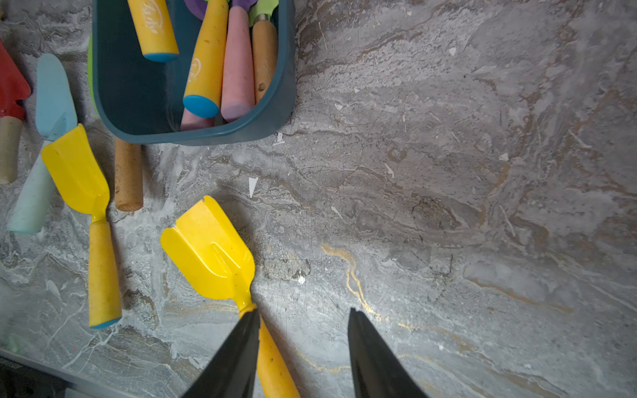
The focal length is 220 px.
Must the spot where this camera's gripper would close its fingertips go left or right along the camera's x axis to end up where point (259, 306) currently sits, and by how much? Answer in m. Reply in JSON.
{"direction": "left", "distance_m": 0.045}

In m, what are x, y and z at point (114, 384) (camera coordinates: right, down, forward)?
(-0.217, 0.200, 0.253)

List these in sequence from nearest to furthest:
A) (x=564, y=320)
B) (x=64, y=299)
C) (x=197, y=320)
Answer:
(x=564, y=320)
(x=197, y=320)
(x=64, y=299)

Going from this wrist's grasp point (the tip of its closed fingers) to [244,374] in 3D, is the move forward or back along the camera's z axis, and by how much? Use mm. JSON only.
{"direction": "back", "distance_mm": 21}

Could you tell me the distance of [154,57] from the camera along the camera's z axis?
17.2 centimetres

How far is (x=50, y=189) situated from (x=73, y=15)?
0.686ft

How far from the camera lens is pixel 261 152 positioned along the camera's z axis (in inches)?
8.49

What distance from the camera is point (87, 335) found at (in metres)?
0.265

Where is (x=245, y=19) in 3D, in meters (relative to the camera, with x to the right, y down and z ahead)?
(-0.051, -0.139, 0.187)

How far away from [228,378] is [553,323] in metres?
0.221

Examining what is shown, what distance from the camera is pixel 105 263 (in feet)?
0.777

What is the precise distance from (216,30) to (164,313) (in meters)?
0.264

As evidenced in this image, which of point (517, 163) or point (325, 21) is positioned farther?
point (325, 21)

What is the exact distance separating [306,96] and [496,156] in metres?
0.159

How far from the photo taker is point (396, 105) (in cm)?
18.5

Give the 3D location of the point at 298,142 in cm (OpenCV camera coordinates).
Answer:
(-0.6, -4.6, 20.6)

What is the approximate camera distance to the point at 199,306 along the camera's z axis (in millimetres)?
229

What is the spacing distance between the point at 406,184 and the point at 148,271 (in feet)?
0.909

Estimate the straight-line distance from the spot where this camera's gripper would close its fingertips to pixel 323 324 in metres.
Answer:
0.117

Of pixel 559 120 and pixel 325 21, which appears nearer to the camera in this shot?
pixel 559 120

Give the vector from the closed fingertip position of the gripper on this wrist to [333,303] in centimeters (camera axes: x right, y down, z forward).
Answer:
(2.4, 3.7, 10.0)

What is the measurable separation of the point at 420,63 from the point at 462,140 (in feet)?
0.221

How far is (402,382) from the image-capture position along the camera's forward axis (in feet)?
0.191

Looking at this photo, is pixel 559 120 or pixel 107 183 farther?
pixel 107 183

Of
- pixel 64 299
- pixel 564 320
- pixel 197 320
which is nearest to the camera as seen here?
pixel 564 320

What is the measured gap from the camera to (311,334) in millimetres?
200

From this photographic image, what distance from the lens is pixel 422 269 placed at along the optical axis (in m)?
0.178
